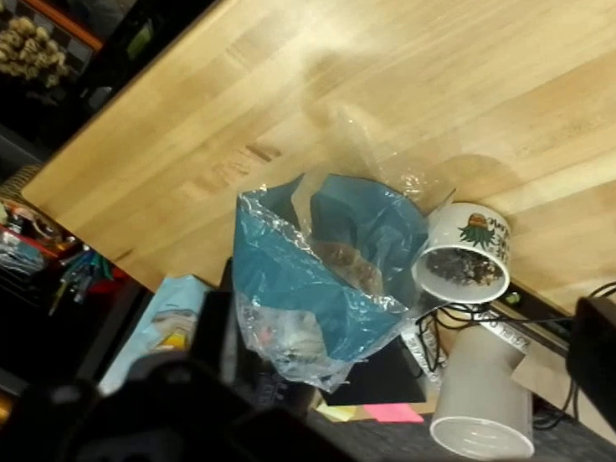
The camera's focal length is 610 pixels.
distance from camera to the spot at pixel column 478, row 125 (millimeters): 483
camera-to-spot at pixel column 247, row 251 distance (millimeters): 487
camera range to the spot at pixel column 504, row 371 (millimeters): 640
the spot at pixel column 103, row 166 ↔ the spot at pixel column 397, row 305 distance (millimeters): 371
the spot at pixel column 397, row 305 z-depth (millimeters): 450
